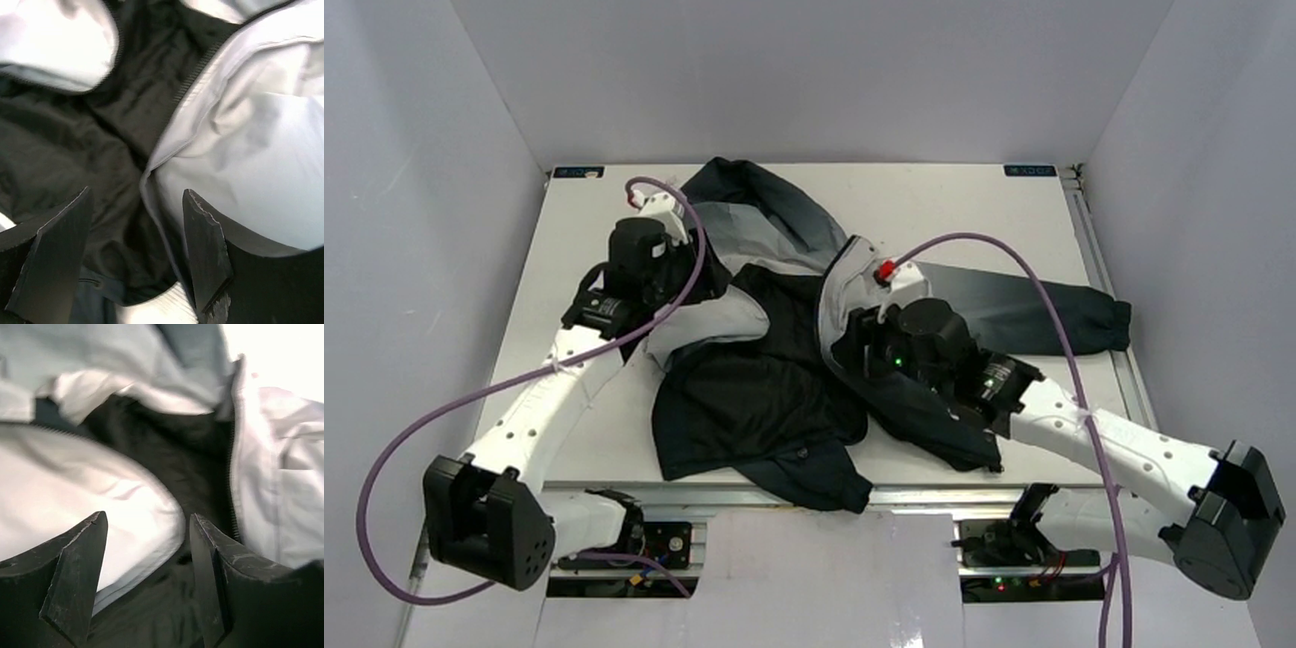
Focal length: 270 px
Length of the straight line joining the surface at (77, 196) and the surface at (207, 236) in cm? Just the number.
6.7
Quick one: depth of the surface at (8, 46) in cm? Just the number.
28.6
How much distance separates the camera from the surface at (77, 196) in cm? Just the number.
12.7
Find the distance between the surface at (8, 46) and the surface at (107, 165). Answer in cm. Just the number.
17.2
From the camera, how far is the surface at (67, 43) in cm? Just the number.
28.8
